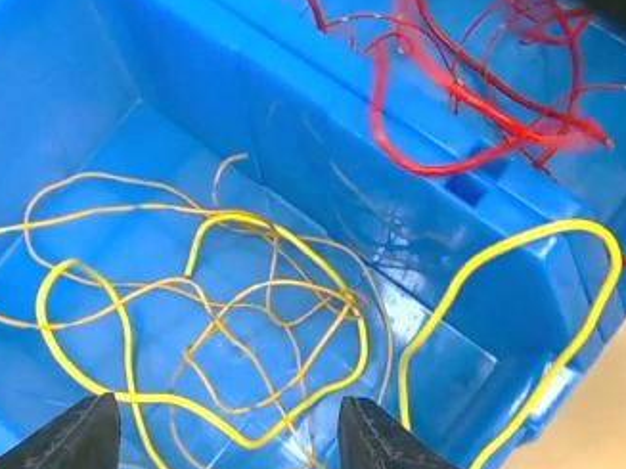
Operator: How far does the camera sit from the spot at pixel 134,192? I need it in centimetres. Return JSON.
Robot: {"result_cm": 34.4}
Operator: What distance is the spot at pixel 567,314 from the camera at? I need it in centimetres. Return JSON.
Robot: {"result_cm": 24.6}
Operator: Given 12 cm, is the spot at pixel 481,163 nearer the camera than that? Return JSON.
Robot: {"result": false}
